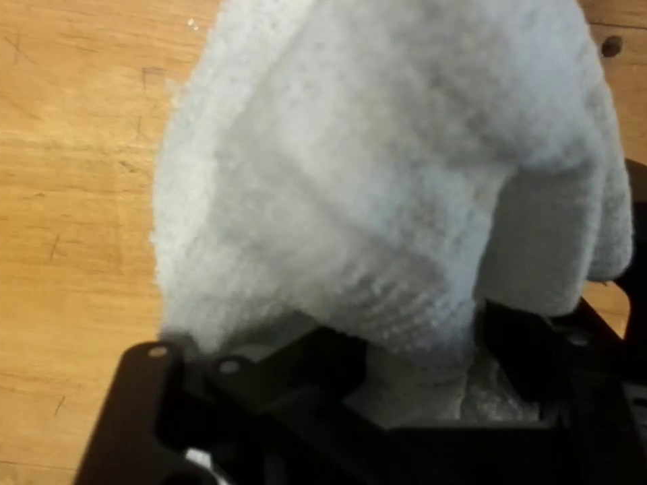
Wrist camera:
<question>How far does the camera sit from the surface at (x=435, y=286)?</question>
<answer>Approximately 4.5 in</answer>
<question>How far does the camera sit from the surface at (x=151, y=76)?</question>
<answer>Approximately 9.7 in</answer>
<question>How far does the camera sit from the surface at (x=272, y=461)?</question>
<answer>Approximately 3.8 in</answer>
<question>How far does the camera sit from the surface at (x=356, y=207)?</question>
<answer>Approximately 4.4 in</answer>
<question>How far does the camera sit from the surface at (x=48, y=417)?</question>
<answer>Approximately 12.8 in</answer>
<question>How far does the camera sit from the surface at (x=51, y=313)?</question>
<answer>Approximately 11.7 in</answer>
